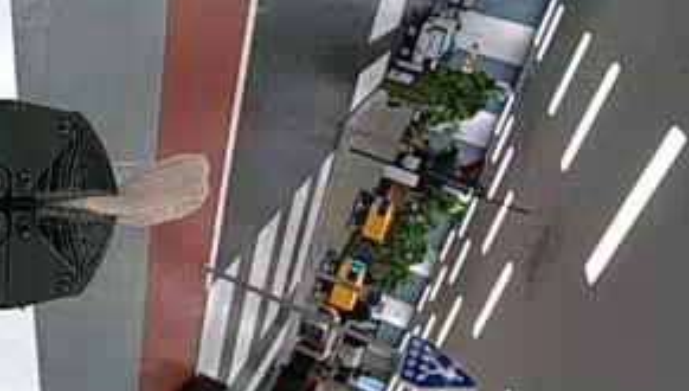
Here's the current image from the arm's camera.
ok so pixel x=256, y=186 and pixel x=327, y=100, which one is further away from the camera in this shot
pixel x=327, y=100

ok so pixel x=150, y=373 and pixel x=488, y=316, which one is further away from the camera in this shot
pixel x=488, y=316

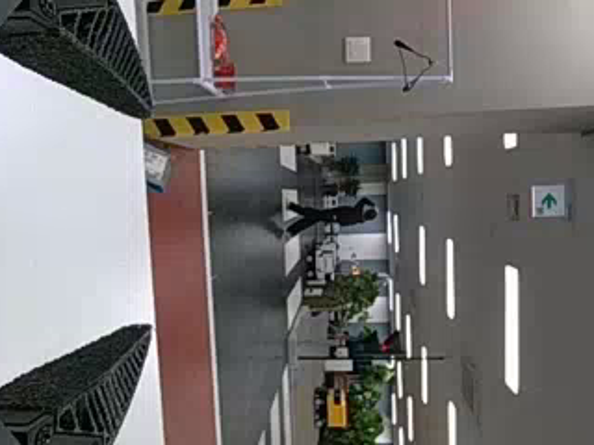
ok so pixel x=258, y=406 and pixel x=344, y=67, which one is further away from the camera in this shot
pixel x=258, y=406

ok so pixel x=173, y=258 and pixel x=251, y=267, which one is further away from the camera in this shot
pixel x=251, y=267

